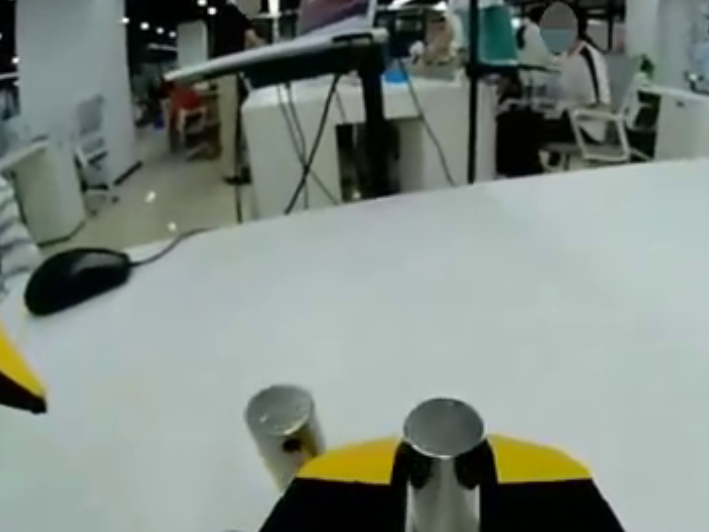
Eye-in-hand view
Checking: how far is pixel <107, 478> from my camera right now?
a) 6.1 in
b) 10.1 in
a)
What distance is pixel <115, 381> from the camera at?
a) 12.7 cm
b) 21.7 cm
b)
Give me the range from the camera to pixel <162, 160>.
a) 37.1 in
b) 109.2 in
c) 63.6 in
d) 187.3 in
d)
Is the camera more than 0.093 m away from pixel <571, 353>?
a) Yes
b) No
a)
